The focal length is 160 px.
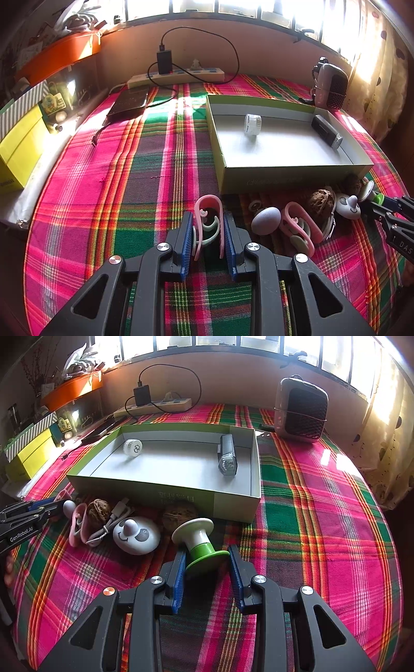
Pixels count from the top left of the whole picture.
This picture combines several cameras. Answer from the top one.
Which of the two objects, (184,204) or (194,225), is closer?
(194,225)

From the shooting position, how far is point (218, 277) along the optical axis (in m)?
0.100

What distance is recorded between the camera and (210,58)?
1.341ft

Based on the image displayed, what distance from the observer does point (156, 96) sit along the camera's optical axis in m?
0.298

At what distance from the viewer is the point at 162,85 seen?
1.146ft

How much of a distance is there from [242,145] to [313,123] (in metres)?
0.161

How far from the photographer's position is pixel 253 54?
0.404m

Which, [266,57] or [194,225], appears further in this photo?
[266,57]

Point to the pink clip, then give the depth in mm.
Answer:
(198, 222), 110 mm

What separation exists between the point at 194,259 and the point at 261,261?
0.189 feet

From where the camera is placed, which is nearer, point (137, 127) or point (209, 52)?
point (137, 127)

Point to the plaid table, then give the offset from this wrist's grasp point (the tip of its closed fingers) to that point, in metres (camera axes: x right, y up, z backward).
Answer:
(145, 166), offset (-0.068, 0.046, -0.038)

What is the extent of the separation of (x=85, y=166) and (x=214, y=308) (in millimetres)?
214

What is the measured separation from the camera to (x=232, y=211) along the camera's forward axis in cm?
13.6

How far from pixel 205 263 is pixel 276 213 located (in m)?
0.065

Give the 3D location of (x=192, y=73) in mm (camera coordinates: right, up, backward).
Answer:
(-38, 265, -349)

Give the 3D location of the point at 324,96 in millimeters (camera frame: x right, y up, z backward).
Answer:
(288, 193, -275)

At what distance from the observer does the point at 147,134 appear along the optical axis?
0.206 meters

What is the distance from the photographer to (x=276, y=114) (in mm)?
236
